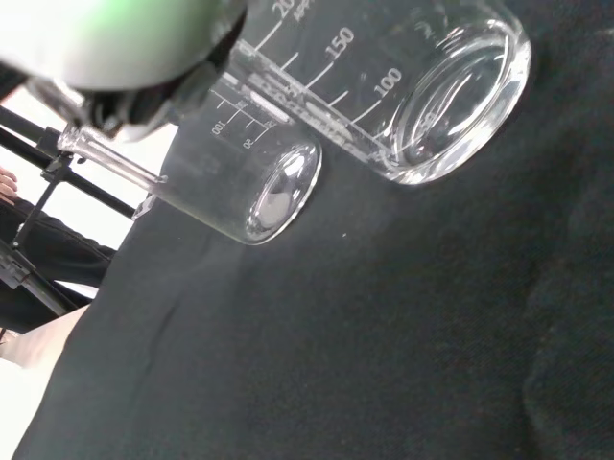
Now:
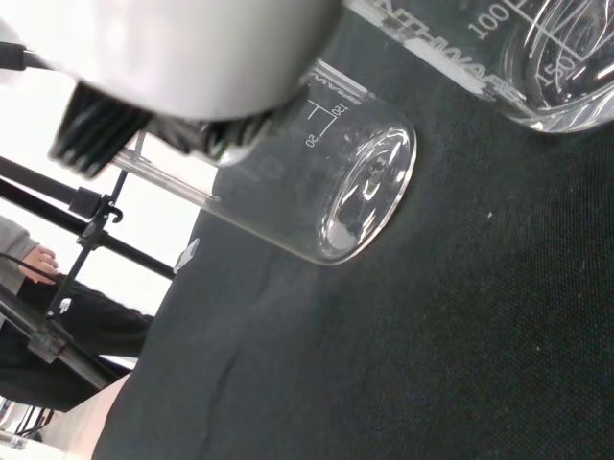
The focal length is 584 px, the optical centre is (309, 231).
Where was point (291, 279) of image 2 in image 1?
[223, 250]
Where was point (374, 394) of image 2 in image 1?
[261, 344]
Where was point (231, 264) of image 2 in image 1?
[181, 226]
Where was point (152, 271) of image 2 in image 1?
[113, 210]
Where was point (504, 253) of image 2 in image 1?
[346, 263]
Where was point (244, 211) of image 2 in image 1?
[187, 199]
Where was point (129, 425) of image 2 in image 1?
[86, 349]
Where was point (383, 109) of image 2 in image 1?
[301, 131]
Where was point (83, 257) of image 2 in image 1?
[49, 192]
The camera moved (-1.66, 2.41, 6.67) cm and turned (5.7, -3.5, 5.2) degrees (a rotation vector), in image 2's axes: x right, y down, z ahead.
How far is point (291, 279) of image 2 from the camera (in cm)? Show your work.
In image 1: (223, 250)
Lens distortion: small
With the camera's turn undone = (223, 250) rotated by (-5.7, 3.5, -5.2) degrees = (263, 314)
Disparity in y = 314 - 279 = 35 px
Pixels from centre = 314 - 231 = 83 px
Depth = (focal length * move down - pixels from centre * move ahead) / disparity = (584 * 2.41 - 83 * 6.67) / 35 = (1407.44 - 553.61) / 35 = 853.83 / 35 = 24.4 cm
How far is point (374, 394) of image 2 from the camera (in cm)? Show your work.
In image 1: (261, 344)
Lens distortion: small
With the camera's turn undone = (261, 344) rotated by (-5.7, 3.5, -5.2) degrees = (309, 408)
Disparity in x = 309 - 374 = -65 px
Pixels from centre = 309 - 309 = 0 px
Depth = (focal length * move right - pixels from centre * move ahead) / disparity = (584 * (-1.66) - 0 * 6.67) / (-65) = (-969.44 - 0) / (-65) = -969.44 / (-65) = 14.9 cm
